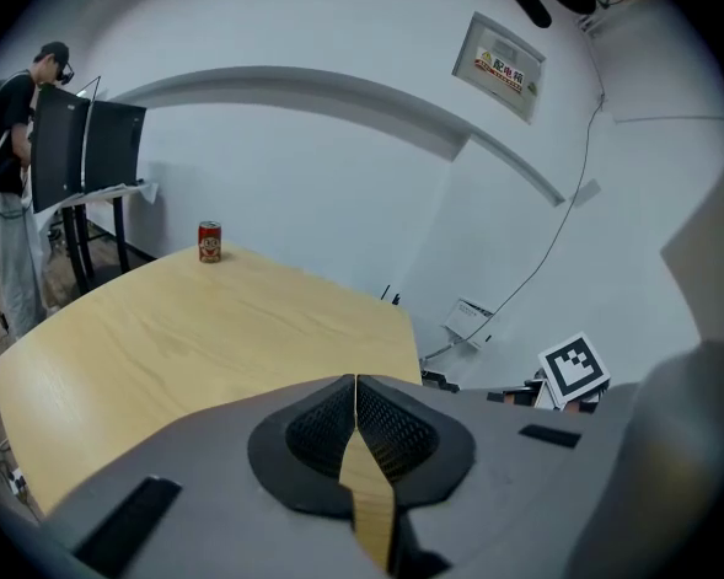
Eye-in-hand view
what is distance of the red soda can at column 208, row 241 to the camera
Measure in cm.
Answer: 32.1
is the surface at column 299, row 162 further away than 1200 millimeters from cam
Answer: No.
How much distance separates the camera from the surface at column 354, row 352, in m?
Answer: 0.304
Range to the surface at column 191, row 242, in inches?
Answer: 39.2
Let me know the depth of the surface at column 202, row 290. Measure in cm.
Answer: 27.6
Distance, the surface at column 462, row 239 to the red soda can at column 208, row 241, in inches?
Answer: 39.7
